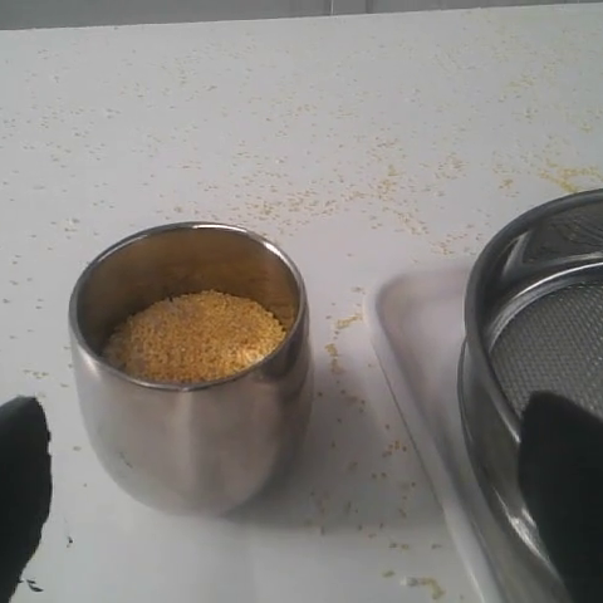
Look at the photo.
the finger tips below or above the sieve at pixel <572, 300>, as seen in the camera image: below
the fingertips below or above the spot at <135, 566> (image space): above
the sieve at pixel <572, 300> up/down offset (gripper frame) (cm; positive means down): 3.6
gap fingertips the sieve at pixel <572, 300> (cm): 20.2
